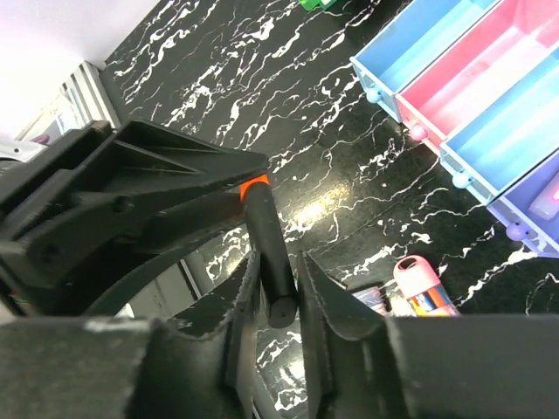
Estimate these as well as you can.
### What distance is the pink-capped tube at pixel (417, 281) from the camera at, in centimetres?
37.4 centimeters

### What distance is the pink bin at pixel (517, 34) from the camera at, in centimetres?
39.8 centimeters

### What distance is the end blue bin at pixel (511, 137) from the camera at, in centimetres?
38.7 centimeters

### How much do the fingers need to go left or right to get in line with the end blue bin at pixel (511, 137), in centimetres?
26.4 centimeters to the right

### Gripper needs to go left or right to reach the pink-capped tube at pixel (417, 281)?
right

